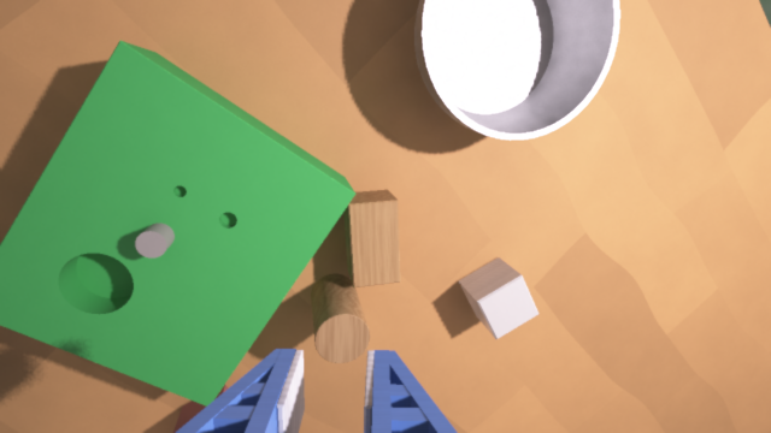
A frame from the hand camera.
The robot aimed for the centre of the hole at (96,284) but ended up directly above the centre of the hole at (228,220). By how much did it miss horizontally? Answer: 6.8 cm
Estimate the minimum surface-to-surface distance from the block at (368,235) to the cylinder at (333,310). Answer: 0.5 cm
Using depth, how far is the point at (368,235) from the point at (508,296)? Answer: 10.2 cm
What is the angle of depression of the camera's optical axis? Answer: 70°
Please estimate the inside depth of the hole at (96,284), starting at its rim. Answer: 1.7 cm
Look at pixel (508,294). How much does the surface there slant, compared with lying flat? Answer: 1°
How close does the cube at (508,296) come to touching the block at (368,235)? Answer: 5.2 cm
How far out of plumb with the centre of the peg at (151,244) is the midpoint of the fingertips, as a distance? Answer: 7.2 cm
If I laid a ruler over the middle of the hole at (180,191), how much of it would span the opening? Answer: 0.6 cm
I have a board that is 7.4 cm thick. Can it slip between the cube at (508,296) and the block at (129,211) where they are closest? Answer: yes
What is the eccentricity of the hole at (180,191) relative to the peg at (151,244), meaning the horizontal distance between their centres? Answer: 2.4 cm
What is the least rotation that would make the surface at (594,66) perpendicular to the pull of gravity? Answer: 87°
